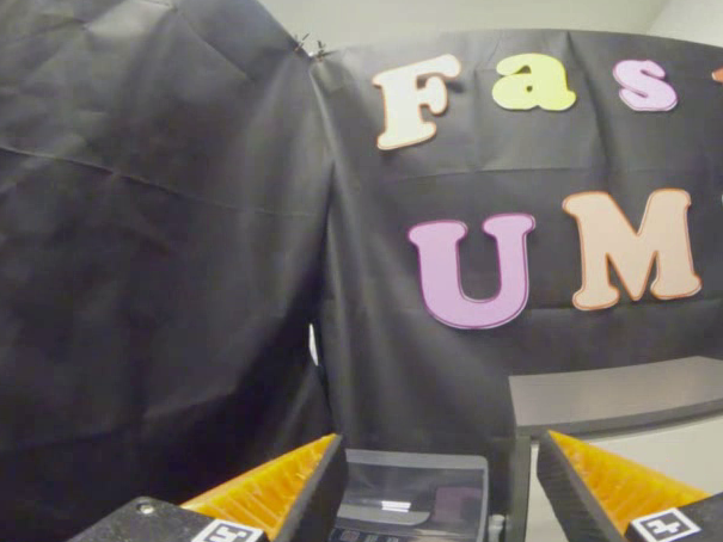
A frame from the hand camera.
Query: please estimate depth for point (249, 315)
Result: 0.71 m
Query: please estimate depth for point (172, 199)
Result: 0.60 m
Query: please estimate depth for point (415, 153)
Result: 0.93 m
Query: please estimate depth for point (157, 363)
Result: 0.52 m
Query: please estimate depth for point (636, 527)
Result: 0.05 m
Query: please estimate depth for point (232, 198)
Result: 0.73 m
